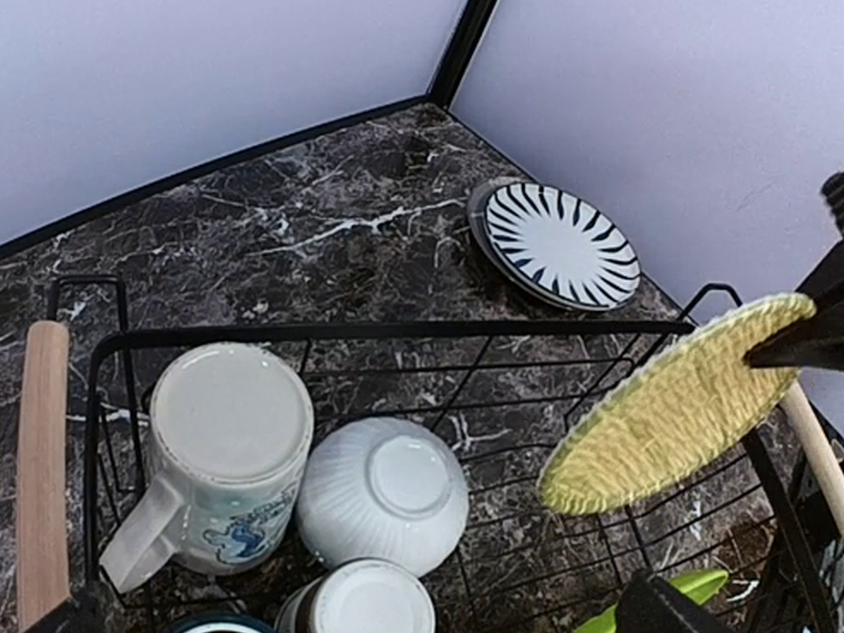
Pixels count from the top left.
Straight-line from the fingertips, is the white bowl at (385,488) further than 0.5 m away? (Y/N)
N

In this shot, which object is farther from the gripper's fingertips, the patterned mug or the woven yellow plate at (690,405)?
The woven yellow plate

